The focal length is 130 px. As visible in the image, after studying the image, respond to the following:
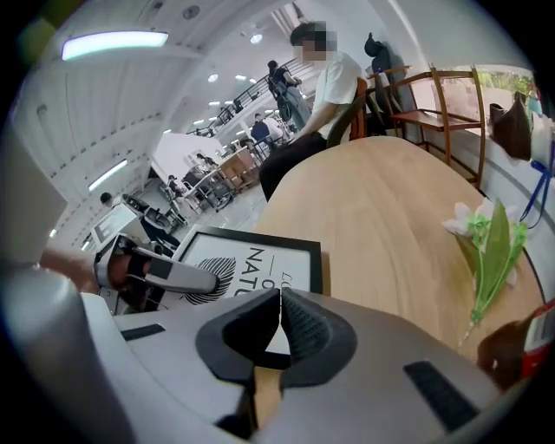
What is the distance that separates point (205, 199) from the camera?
11.835 feet

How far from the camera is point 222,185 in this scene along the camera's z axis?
3286 millimetres

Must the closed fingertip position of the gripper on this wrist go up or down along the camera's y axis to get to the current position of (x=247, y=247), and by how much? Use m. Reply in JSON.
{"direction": "up", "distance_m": 0.022}

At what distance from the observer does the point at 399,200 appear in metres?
0.179

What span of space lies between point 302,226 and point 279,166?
0.639 meters

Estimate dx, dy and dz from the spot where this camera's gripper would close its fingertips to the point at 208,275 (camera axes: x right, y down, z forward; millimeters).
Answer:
(-63, -2, 9)

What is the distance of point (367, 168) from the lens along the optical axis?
298mm

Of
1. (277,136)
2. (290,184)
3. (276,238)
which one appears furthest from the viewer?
(277,136)

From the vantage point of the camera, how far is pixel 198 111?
353.8cm

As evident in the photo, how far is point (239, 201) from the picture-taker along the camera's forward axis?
2.502 meters

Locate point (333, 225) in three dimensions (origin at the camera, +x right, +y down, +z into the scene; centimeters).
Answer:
(9.5, 0.5, 22.4)

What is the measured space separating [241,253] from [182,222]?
15.836 feet

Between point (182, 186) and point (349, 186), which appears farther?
point (182, 186)

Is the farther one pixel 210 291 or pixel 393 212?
pixel 393 212

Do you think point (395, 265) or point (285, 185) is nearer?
point (395, 265)

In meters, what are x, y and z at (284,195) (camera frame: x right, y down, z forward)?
(0.014, -0.091, 0.423)

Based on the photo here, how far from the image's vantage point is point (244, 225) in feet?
5.163

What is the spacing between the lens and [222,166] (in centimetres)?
246.0

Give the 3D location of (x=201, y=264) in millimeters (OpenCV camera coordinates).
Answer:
(-96, 51, 143)

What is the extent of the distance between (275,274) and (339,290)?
3.19 inches

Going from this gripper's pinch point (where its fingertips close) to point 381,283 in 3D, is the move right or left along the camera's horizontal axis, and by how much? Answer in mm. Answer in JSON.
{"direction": "right", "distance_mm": 122}

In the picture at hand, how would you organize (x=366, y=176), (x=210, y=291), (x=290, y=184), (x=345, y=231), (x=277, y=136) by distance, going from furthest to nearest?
1. (x=277, y=136)
2. (x=290, y=184)
3. (x=366, y=176)
4. (x=345, y=231)
5. (x=210, y=291)

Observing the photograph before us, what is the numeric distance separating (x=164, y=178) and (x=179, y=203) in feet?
4.299

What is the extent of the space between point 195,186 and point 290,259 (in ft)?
12.866

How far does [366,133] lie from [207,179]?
3445 mm

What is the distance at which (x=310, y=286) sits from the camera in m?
0.137

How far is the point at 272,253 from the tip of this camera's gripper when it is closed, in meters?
0.056
